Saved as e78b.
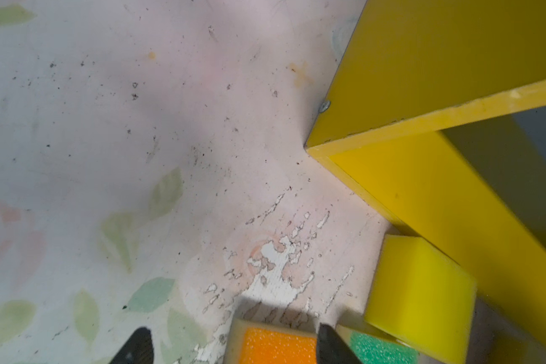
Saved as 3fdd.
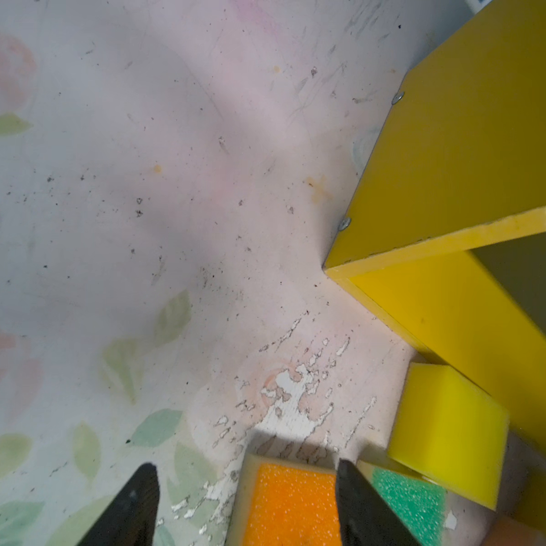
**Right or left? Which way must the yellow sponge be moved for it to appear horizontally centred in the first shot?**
Left

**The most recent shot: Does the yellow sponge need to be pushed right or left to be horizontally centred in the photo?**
Left

